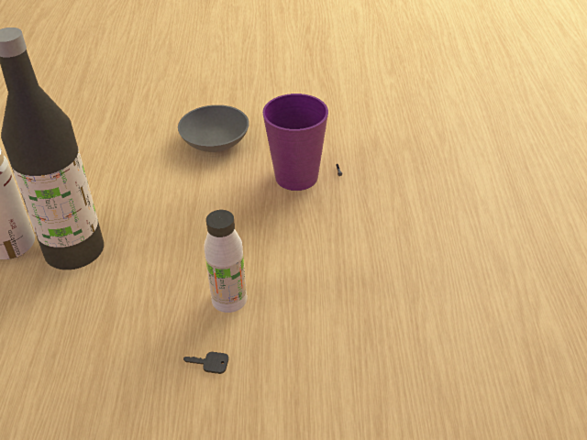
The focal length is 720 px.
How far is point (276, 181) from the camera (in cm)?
100.9
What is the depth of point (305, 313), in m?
0.83
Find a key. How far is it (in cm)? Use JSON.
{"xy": [211, 362], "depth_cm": 78.1}
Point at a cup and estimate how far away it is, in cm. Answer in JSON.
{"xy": [295, 145], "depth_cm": 93.1}
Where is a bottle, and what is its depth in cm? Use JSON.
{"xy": [47, 163], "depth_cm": 78.3}
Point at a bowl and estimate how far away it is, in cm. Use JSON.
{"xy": [213, 127], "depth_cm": 110.3}
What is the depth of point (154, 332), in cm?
81.8
